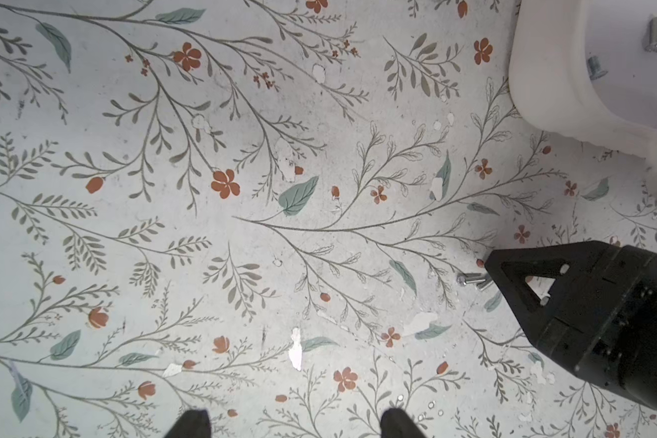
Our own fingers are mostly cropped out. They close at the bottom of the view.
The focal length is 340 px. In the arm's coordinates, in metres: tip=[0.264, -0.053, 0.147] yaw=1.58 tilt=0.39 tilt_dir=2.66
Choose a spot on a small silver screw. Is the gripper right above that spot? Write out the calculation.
Small silver screw: at (600, 72)
Going straight down, the gripper lands at: (262, 288)
Gap right in the picture ~ 0.260 m
Gap up in the picture ~ 0.146 m
Picture right, in the arm's axes = (cos(yaw), sin(yaw)) = (cos(1.58), sin(1.58)) = (-0.009, 1.000)
Picture up, in the arm's axes = (-sin(yaw), cos(yaw)) = (-1.000, -0.009)
Move = gap right * picture right + gap up * picture up = 0.260 * (-0.009, 1.000) + 0.146 * (-1.000, -0.009) = (-0.148, 0.259) m
Target = tip + move = (0.264, -0.053) + (-0.148, 0.259) = (0.116, 0.206) m
Length of the move = sqrt((-0.148)**2 + 0.259**2) = 0.298 m
Lined up (within 0.02 m)? 0.298 >= 0.02, so no
